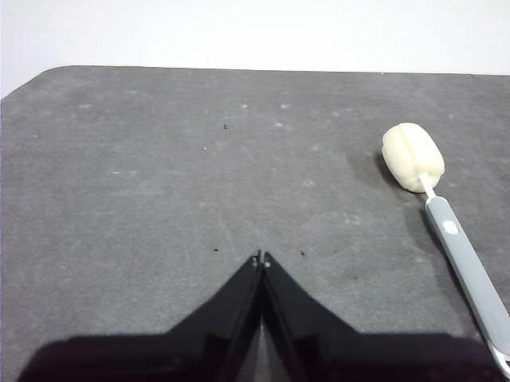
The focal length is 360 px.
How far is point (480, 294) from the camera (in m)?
0.257
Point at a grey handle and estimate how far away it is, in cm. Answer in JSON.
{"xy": [488, 306], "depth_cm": 24.8}
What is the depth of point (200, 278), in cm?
27.2
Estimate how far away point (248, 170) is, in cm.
40.2
